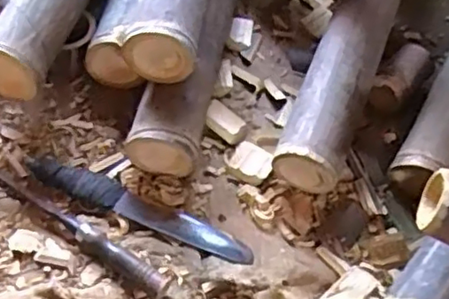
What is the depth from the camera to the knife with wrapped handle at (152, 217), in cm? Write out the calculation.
Edge pixels: (24, 162), (253, 253)
True size across the view ~ 27.0 cm
Size in the image = sqrt((253 - 24)**2 + (253 - 162)**2) = 246 px
Focal length ~ 630 px
Distance from the camera = focal length * true size / size in the image = 630 * 27.0 / 246 = 69.1 cm
